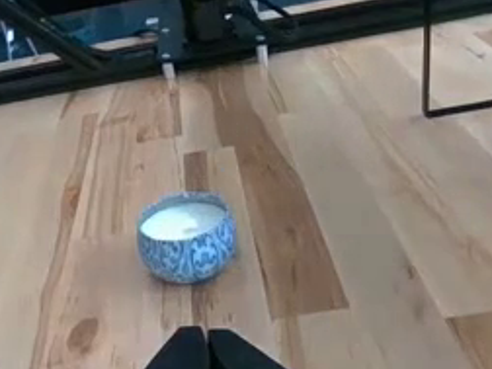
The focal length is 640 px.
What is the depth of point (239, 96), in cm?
64.1
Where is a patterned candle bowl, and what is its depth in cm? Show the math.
Pixel: (188, 229)
Edges: (137, 237), (235, 237)
Span in the image = 235 - 137 = 98 px
True span: about 6.0 cm
Distance = focal length * true span / span in the image = 640 * 6.0 / 98 = 39.2 cm
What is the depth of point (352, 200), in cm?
44.3
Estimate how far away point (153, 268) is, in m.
0.40
